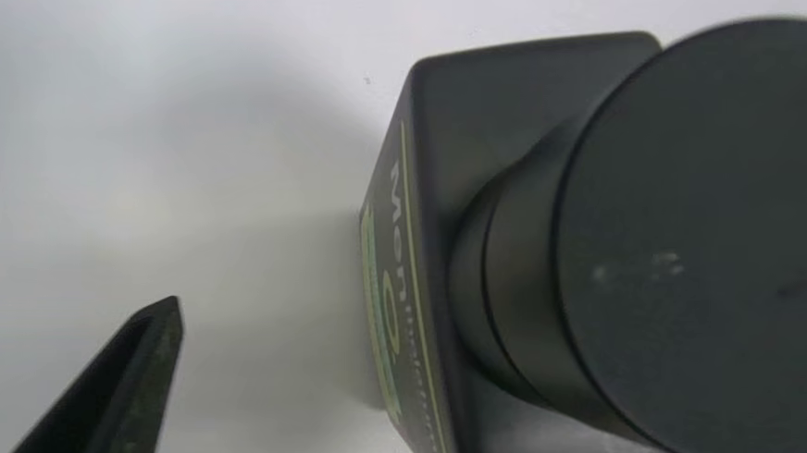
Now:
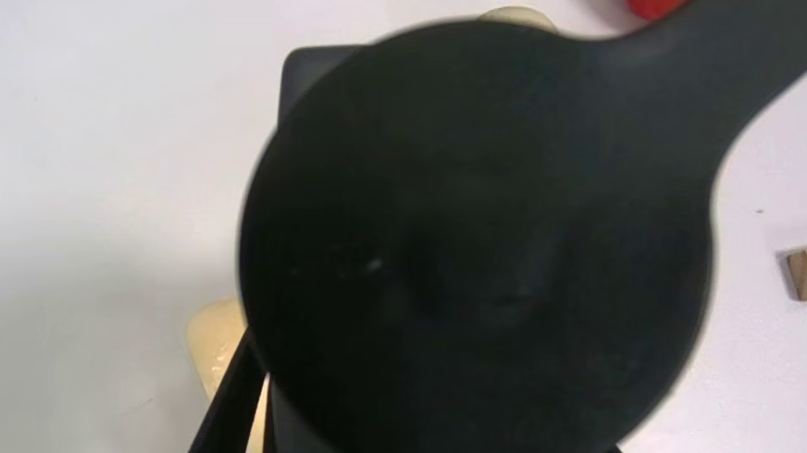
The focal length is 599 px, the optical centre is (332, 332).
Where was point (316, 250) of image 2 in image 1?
moved
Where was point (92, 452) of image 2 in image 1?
out of view
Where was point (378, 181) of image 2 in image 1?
moved
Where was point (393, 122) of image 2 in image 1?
moved
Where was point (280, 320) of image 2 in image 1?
moved
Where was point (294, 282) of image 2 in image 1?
moved
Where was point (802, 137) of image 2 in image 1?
out of view
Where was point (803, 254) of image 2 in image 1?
out of view
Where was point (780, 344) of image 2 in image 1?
out of view
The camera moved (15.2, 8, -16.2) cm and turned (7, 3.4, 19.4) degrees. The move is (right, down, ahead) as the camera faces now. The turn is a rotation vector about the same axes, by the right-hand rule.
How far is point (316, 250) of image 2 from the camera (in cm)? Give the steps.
Same point in image 1: it moved, so can't triangulate
Estimated depth ≈ 8.7 cm
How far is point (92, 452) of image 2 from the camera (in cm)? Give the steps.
Same point in image 1: out of view, so can't triangulate
Estimated depth ≈ 32.6 cm
